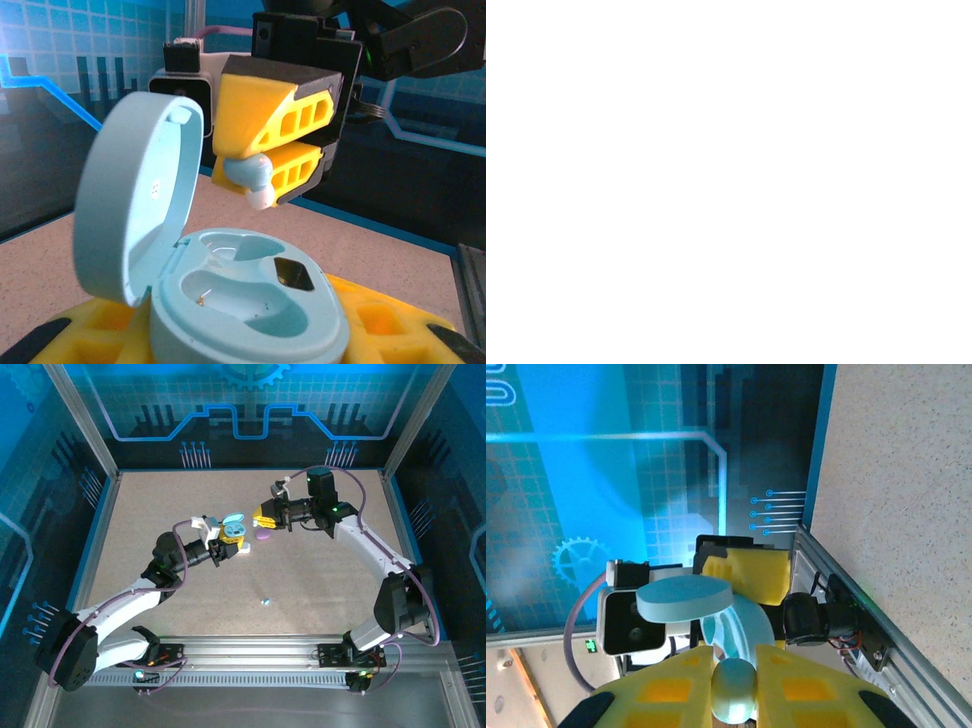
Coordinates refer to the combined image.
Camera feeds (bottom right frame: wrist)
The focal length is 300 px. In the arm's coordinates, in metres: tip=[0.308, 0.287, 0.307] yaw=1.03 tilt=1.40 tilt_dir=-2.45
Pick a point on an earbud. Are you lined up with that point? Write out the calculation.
Earbud: pixel (736, 690)
Where the gripper would land if lowered straight down: (734, 659)
Offset right in the picture ≈ 0.009 m
Offset up in the picture ≈ -0.005 m
Picture right, in the arm's axes = (cos(yaw), sin(yaw)) = (cos(1.03), sin(1.03)) = (0.515, 0.857)
Picture up, in the arm's axes = (-sin(yaw), cos(yaw)) = (-0.857, 0.515)
Move = offset right · picture right + offset up · picture up = 0.009 · (0.515, 0.857) + (-0.005) · (-0.857, 0.515) = (0.009, 0.005) m
Goal = tip + move = (0.308, 0.287) + (0.009, 0.005) = (0.317, 0.292) m
Length of the move = √(0.009² + 0.005²) = 0.010 m
Lined up (within 0.02 m)? 0.010 < 0.02, so yes
